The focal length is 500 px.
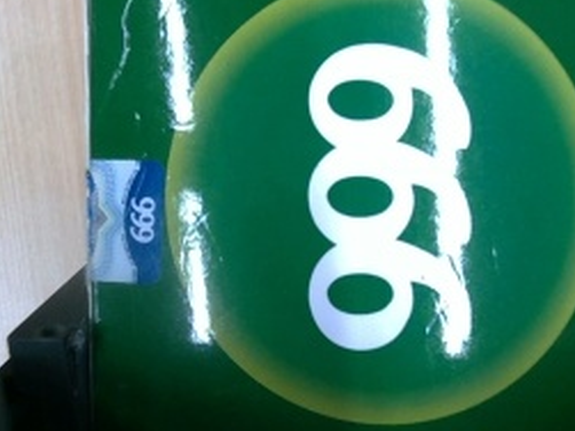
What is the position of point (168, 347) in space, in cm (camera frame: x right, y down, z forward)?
(-1.7, 1.9, 7.1)

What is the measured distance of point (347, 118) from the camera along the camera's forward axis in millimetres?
70

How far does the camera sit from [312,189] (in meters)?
0.070

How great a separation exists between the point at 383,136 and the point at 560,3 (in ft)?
0.102

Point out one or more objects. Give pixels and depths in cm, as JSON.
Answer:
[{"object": "green box", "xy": [379, 239], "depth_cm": 7.0}]

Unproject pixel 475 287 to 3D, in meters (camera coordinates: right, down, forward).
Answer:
(0.027, 0.010, 0.069)

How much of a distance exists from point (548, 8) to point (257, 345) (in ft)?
0.205

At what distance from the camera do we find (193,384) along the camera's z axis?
7.1 cm

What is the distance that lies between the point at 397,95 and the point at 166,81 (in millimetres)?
32

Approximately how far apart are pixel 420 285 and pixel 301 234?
18 mm

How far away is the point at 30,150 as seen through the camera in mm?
263

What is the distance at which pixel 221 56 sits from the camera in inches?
2.77

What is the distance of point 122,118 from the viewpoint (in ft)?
0.233

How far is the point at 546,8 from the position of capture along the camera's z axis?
0.226 feet

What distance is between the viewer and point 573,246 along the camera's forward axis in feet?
0.226
